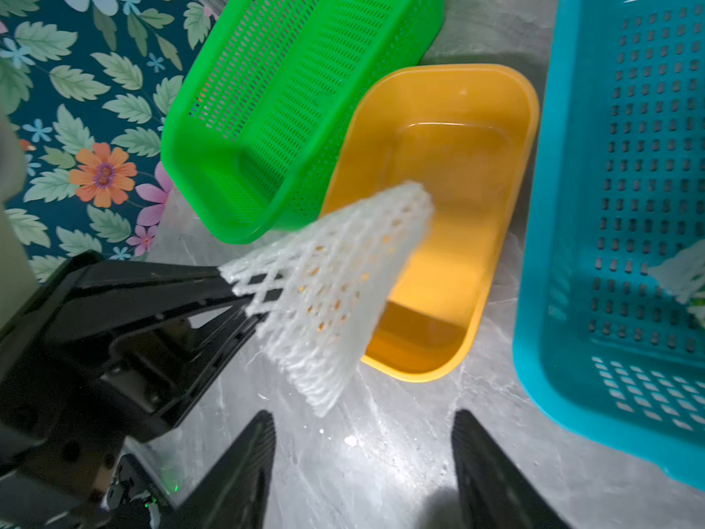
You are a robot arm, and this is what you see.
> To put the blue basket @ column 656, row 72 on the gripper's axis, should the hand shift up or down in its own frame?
up
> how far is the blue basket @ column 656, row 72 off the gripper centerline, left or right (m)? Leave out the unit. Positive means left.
-0.242
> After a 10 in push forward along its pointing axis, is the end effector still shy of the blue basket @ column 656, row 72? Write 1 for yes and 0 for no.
0
